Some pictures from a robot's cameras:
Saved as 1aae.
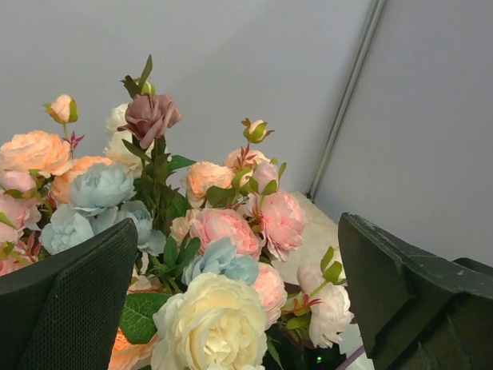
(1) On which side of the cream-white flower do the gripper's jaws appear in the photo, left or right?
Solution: Left
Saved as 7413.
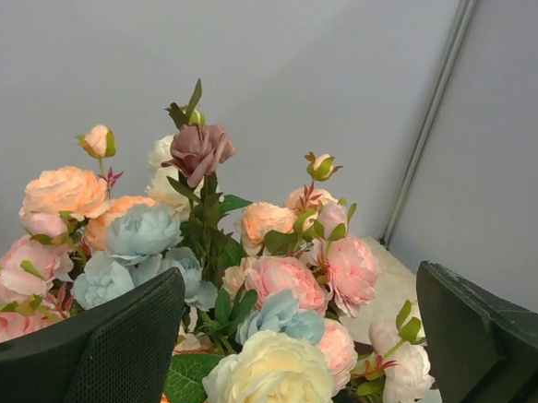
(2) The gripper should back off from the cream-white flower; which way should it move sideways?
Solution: Left
